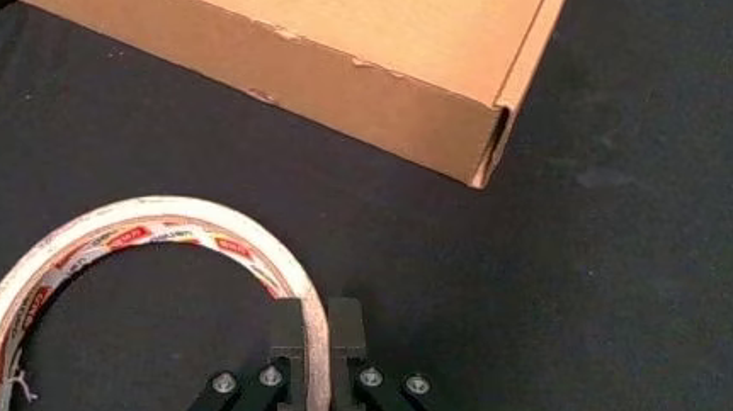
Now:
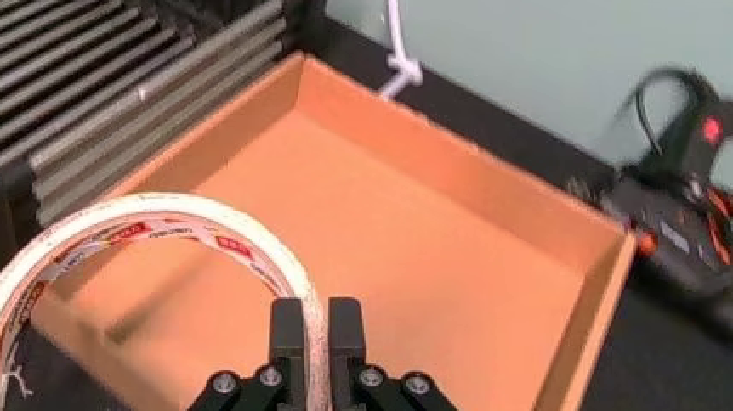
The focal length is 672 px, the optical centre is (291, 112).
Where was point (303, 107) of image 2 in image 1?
out of view
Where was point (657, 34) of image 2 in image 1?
out of view
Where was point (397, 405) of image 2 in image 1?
on the gripper
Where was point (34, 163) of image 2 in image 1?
out of view
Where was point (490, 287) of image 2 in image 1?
out of view
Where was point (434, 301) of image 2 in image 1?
out of view
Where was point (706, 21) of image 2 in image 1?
out of view
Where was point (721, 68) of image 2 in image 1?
out of view
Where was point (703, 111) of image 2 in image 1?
out of view
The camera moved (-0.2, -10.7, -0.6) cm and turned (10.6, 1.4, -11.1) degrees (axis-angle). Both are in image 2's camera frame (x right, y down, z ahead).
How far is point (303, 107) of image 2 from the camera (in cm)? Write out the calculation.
Match in image 1: out of view, so can't triangulate
Estimated depth: about 40.4 cm
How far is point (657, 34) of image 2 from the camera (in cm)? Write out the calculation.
Match in image 1: out of view, so can't triangulate
Estimated depth: about 37.1 cm
